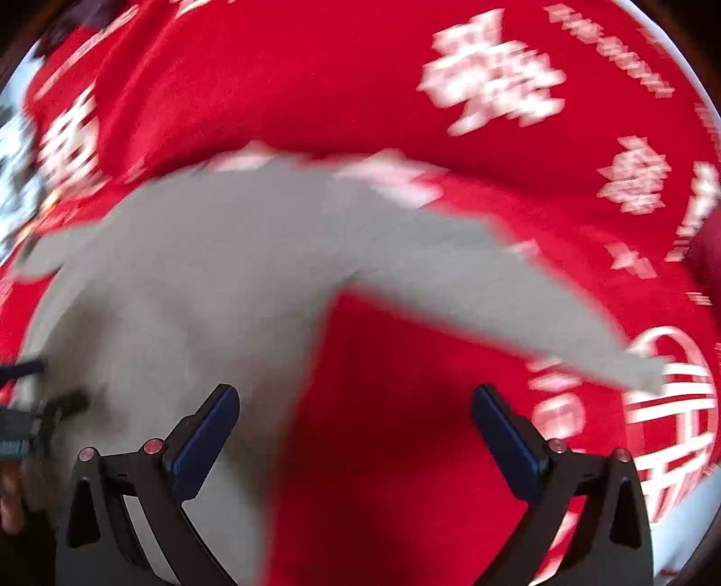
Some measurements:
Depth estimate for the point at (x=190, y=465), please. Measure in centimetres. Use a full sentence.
The distance between the lens and the point at (x=190, y=465) is 6.8 cm.
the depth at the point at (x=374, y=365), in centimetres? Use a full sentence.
The distance between the lens and the point at (x=374, y=365) is 19.8 cm.
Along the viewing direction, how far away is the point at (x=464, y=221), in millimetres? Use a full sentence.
Measured from the camera, the point at (x=464, y=221) is 300 mm away.
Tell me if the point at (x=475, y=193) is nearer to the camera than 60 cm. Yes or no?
yes
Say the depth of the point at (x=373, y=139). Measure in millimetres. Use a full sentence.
The distance from the camera to the point at (x=373, y=139) is 330 mm.
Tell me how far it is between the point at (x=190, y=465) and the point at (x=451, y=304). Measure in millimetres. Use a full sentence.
In the real scene, the point at (x=190, y=465) and the point at (x=451, y=304) are separated by 218 mm, point to point.
